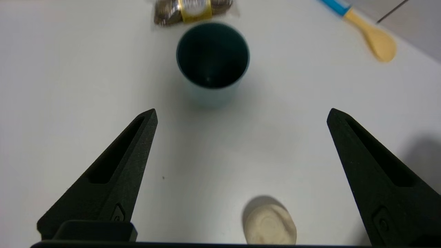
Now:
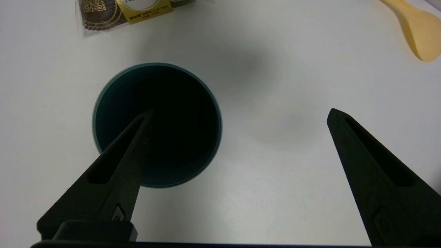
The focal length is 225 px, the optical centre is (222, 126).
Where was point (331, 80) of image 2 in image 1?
[318, 69]
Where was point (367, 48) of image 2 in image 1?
[343, 49]
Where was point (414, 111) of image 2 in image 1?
[380, 95]
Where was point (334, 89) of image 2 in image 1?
[321, 75]
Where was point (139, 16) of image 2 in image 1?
[190, 18]
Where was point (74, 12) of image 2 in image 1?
[148, 14]
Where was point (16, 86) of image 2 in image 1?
[104, 56]
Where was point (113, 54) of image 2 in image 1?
[170, 41]
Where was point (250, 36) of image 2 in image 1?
[262, 36]
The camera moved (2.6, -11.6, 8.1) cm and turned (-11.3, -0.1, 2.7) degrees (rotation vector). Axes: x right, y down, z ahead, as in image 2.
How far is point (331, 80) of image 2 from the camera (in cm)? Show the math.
Same point in image 1: (318, 69)
Lens distortion: small
With the camera's turn undone = (318, 69) rotated by (11.3, 0.1, -2.7) degrees = (322, 14)
Disparity in y = 14 - 80 = -66 px
Pixels from centre = 14 - 126 = -112 px
Depth = (focal length × move down - pixels from centre × move ahead) / disparity = (225 × (-11.6) - (-112) × 8.1) / (-66) = (-2610 - (-907.2)) / (-66) = -1702.8 / (-66) = 25.8 cm
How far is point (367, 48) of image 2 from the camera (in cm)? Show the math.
Same point in image 1: (343, 49)
Lens distortion: small
With the camera's turn undone = (343, 49) rotated by (11.3, 0.1, -2.7) degrees = (350, -11)
Disparity in y = -11 - 48 = -59 px
Pixels from centre = -11 - 126 = -137 px
Depth = (focal length × move down - pixels from centre × move ahead) / disparity = (225 × (-11.6) - (-137) × 8.1) / (-59) = (-2610 - (-1109.7)) / (-59) = -1500.3 / (-59) = 25.4 cm
